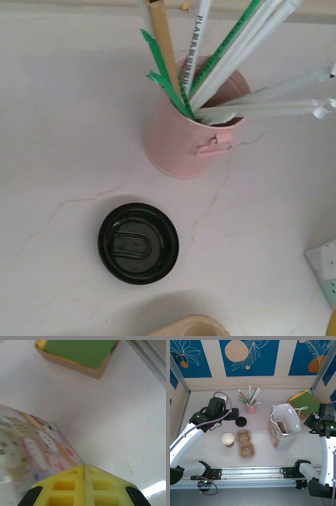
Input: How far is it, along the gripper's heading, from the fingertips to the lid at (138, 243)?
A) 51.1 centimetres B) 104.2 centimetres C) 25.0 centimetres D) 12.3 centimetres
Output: C
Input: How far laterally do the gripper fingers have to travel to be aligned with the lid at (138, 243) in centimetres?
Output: 1.9 centimetres to the left
